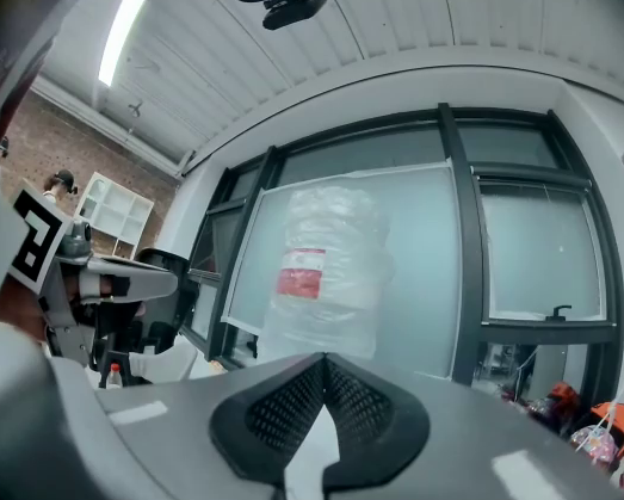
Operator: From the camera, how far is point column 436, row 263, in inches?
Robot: about 30.4 in
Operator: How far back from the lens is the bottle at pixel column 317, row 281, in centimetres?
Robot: about 33.4 cm
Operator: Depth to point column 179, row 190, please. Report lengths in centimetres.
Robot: about 255.1 cm
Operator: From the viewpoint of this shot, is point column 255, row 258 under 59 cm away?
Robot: no
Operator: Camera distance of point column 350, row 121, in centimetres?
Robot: about 139.2 cm
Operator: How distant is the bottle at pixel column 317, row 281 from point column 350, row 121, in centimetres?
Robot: about 162.9 cm
